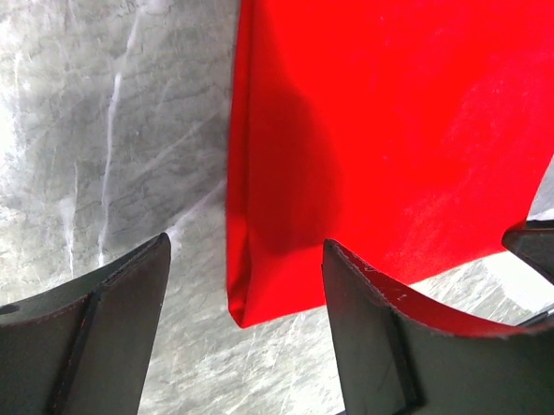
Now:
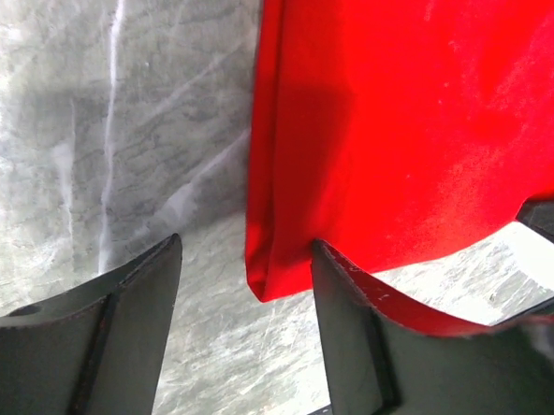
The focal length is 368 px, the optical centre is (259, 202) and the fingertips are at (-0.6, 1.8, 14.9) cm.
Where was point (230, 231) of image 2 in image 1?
[211, 264]
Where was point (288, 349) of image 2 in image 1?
[270, 370]
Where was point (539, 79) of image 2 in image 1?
[481, 129]
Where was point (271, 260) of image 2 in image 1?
[248, 290]
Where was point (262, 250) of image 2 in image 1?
[241, 282]
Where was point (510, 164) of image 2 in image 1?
[464, 201]
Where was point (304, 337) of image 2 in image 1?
[285, 359]
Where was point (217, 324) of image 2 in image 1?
[202, 348]
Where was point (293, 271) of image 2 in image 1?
[271, 298]
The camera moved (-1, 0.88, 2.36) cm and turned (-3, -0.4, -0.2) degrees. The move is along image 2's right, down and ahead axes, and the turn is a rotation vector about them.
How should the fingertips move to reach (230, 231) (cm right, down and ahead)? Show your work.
Match in image 1: (211, 264)
Lens distortion: small
With the camera's turn undone = (211, 264) rotated by (3, 0.4, 0.2) degrees = (214, 244)
Disparity in x = 214 - 230 = -16 px
Pixels from centre = 214 - 259 = -45 px
Depth = (focal length * move right - pixels from centre * move ahead) / disparity = (368 * (-1) - (-45) * 2.36) / (-16) = (-368 - (-106.2)) / (-16) = -261.8 / (-16) = 16.4 cm
Right of the camera = (x - centre x) * depth / focal length = (230 - 259) * 16.4 / 368 = -1.3 cm
Down from the camera = (y - centre y) * depth / focal length = (231 - 202) * 16.4 / 368 = 1.3 cm
From the fingertips = (right, down, depth) - fingertips = (-1.3, 1.3, 16.4) - (-0.6, 1.8, 14.9) = (-0.7, -0.5, 1.5) cm
Is that point where the fingertips would close? maybe
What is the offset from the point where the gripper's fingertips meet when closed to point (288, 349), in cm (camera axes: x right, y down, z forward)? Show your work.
Match in image 1: (270, 370)
Lens distortion: small
With the camera's turn undone = (270, 370) rotated by (3, 0.4, 0.2) degrees = (272, 347)
Disparity in x = 272 - 288 = -16 px
Pixels from centre = 272 - 259 = 13 px
Depth = (focal length * move right - pixels from centre * move ahead) / disparity = (368 * (-1) - 13 * 2.36) / (-16) = (-368 - 30.68) / (-16) = -398.68 / (-16) = 24.9 cm
Right of the camera = (x - centre x) * depth / focal length = (288 - 259) * 24.9 / 368 = 2.0 cm
Down from the camera = (y - centre y) * depth / focal length = (349 - 202) * 24.9 / 368 = 9.9 cm
From the fingertips = (right, down, depth) - fingertips = (2.0, 9.9, 24.9) - (-0.6, 1.8, 14.9) = (2.6, 8.1, 10.0) cm
Is that point where the fingertips would close? no
